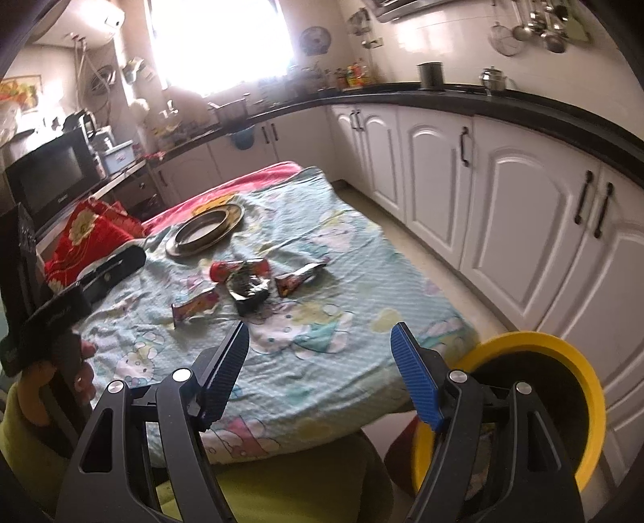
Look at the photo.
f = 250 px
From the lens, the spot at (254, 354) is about 0.8 feet away.
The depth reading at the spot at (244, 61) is 4.9 feet.
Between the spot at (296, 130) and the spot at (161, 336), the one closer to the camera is the spot at (161, 336).
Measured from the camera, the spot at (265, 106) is 5.4 feet away.
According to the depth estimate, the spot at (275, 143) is 4.9 feet from the camera.
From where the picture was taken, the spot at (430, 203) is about 2.9 feet away.
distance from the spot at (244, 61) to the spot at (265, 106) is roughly 1.7 feet
